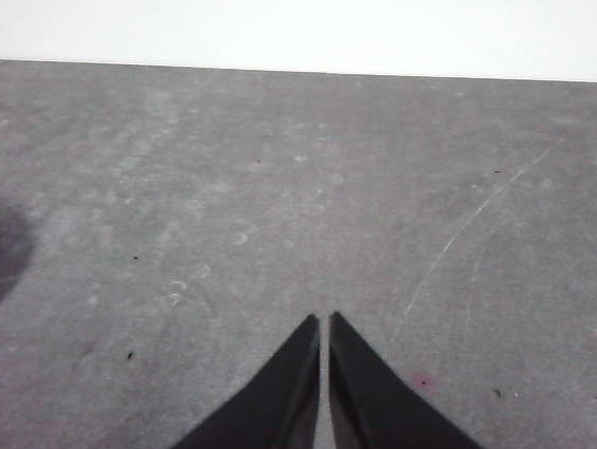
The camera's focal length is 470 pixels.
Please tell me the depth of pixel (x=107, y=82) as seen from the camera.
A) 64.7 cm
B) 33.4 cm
A
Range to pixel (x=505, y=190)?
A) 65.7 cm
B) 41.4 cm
B
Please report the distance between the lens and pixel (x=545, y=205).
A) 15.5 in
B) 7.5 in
A
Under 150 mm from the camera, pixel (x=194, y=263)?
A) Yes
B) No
B
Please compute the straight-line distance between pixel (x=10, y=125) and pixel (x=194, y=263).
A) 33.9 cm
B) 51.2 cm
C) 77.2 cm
A
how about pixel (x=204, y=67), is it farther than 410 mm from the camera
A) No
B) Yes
B
